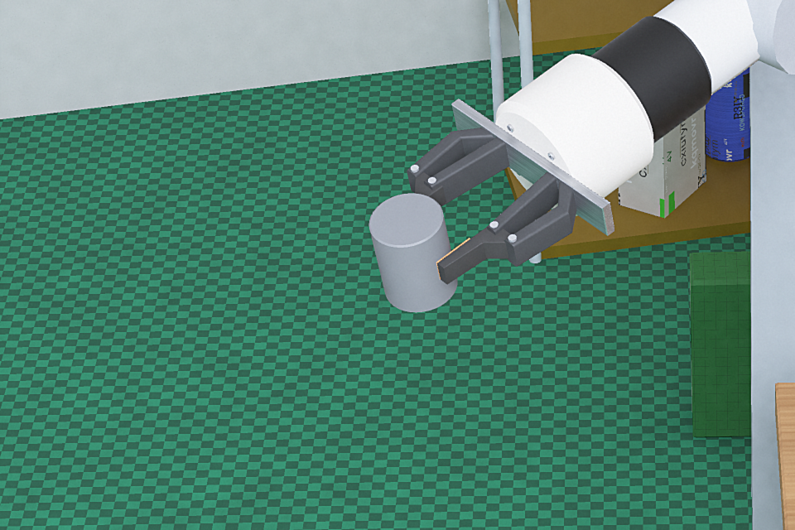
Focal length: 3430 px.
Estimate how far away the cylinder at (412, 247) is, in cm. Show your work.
Actual size ≈ 6.5 cm
Edge pixels: (400, 194), (427, 310)
Size in pixels = √((427 - 400)² + (310 - 194)²) = 119 px
Distance = focal length × actual size / size in pixels = 3430 × 6.5 / 119 = 187.4 cm
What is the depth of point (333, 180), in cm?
427.3
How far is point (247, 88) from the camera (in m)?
4.482
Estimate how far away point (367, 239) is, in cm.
414.9
